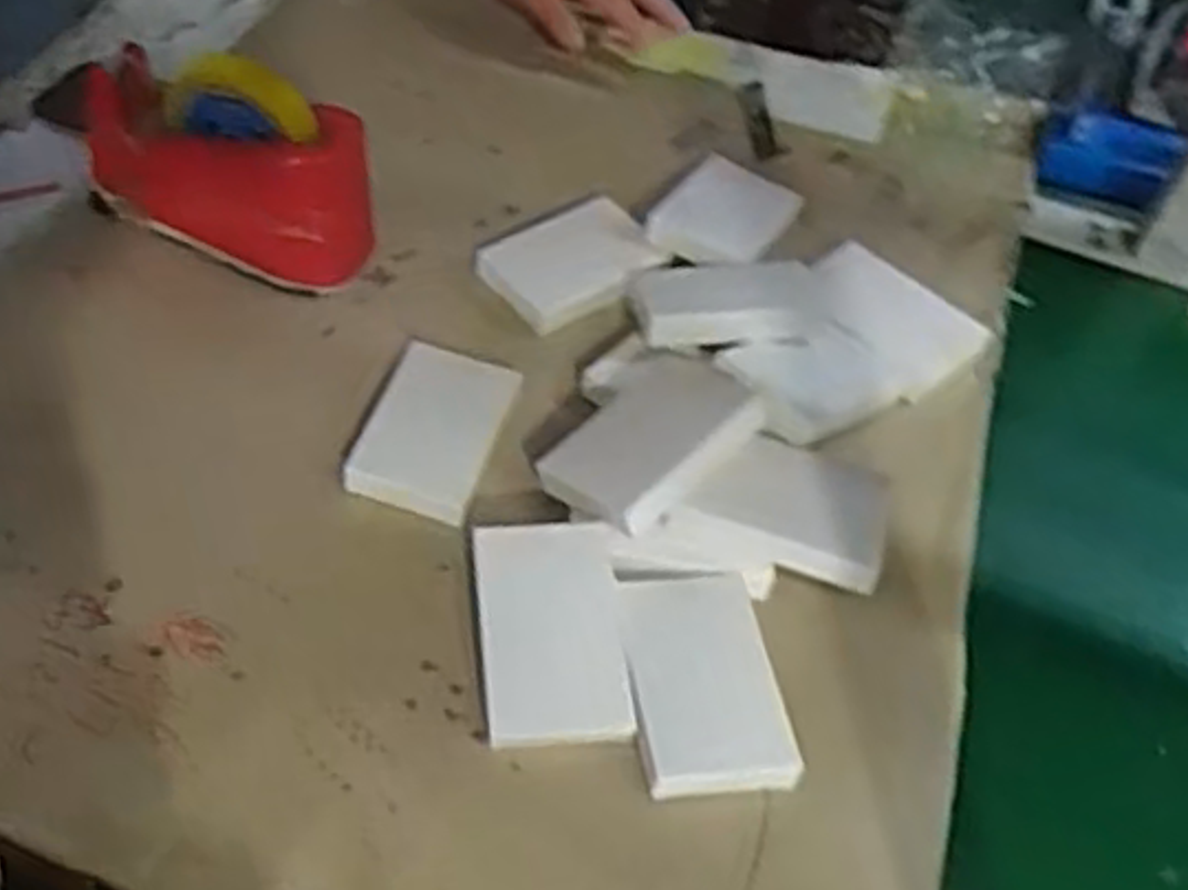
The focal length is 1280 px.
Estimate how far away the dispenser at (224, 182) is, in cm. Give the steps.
Edges: (84, 129), (373, 215)
True size ≈ 20.3 cm
Apparent size = sqrt((373 - 84)^2 + (215 - 129)^2) = 302 px
Depth = focal length * true size / apparent size = 1280 * 20.3 / 302 = 86.0 cm
